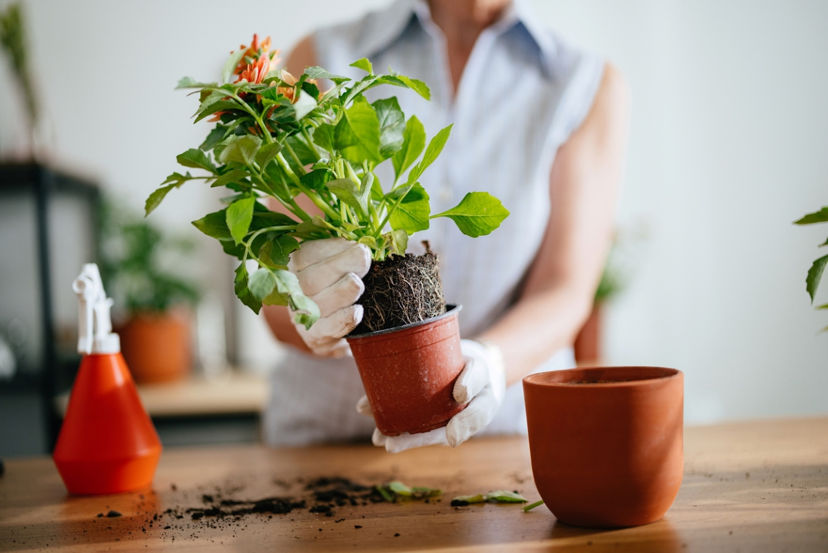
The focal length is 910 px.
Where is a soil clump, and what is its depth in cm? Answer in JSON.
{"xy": [401, 291], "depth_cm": 78.3}
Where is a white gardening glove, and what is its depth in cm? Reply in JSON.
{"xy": [466, 390], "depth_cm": 80.2}
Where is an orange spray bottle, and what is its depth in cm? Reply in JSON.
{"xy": [103, 407], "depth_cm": 91.6}
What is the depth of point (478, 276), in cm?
125.6
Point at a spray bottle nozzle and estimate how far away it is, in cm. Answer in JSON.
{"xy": [94, 314], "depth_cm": 93.6}
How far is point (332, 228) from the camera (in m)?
0.793
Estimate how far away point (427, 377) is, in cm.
78.5
